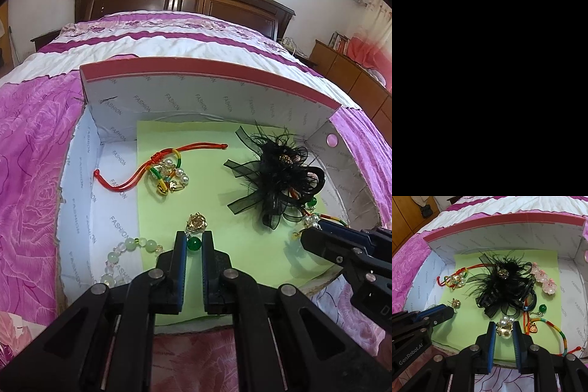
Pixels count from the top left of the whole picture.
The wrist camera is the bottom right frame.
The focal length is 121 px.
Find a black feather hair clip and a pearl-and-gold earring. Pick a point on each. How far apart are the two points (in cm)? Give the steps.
Black feather hair clip: at (505, 288), depth ≈ 13.4 cm
Pearl-and-gold earring: at (505, 327), depth ≈ 12.2 cm
Difference across the image ≈ 4.1 cm
Depth difference = 13.4 − 12.2 = 1.2 cm
Distance = √(difference across the image² + depth difference²) = √(4.1² + 1.2²) = 4.3 cm
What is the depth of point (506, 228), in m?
0.151
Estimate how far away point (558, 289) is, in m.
0.153
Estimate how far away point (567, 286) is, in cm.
15.2
